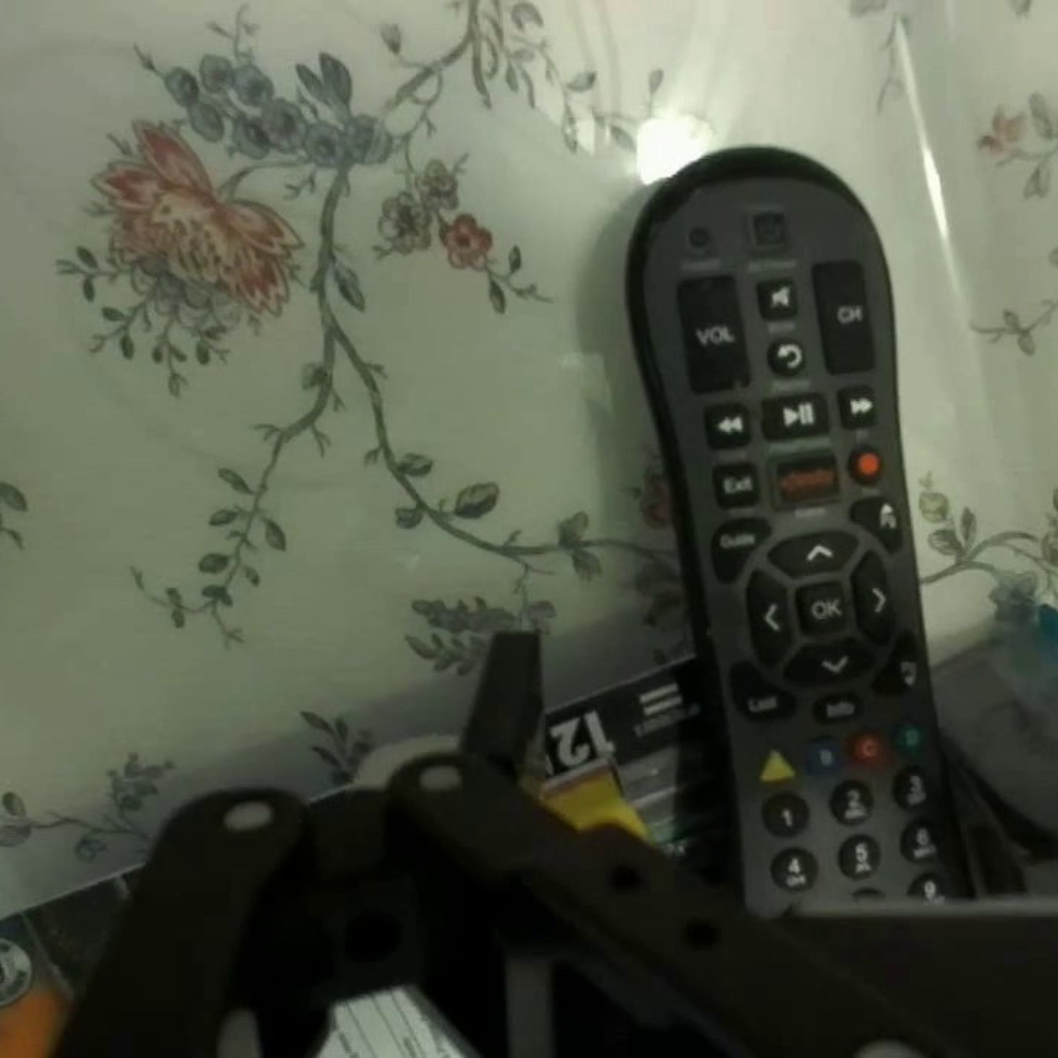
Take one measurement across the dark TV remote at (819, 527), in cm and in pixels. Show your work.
Actual size ≈ 4.5 cm
Endpoints: (679, 546), (906, 516)
Apparent size = √((906 − 679)² + (546 − 516)²) = 229 px
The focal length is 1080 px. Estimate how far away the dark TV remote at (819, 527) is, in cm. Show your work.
Depth = focal length × actual size / apparent size = 1080 × 4.5 / 229 = 21.2 cm
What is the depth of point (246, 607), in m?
0.222
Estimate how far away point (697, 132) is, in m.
0.218
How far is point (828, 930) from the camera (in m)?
0.095
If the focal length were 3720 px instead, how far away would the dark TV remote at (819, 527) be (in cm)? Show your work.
Depth = focal length × actual size / apparent size = 3720 × 4.5 / 229 = 73.1 cm
